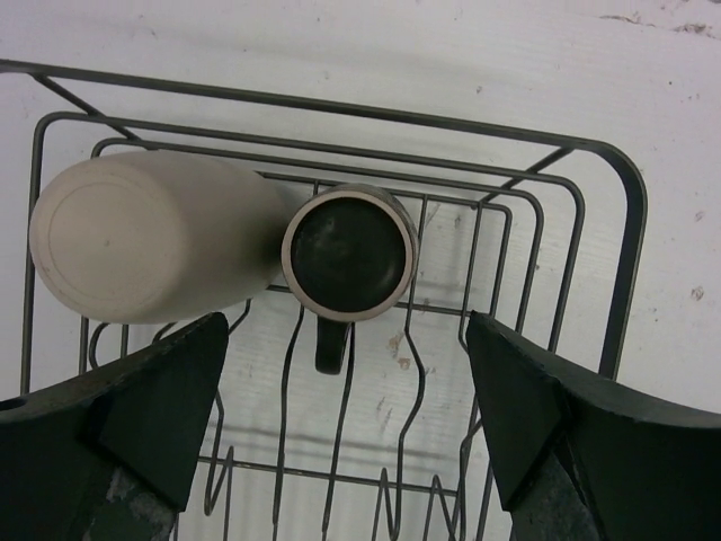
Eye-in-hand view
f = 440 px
Question: For this image, determine the depth of the dish rack at pixel x=282, y=104.
Answer: Maybe 5.9 inches.

Question: What's the depth of the cream cup at pixel x=147, y=237 in this frame?
Answer: 5.5 inches or so.

Question: From where this photo was taken, how far away is pixel x=168, y=200?
Answer: I'd estimate 5.5 inches.

Question: Please compare the dark cup at pixel x=349, y=254 and pixel x=386, y=176 and say which is nearer to the camera.
Answer: The closer one is the dark cup at pixel x=349, y=254.

Question: Check whether pixel x=637, y=196 lies at a greater depth than pixel x=58, y=514.
Answer: yes

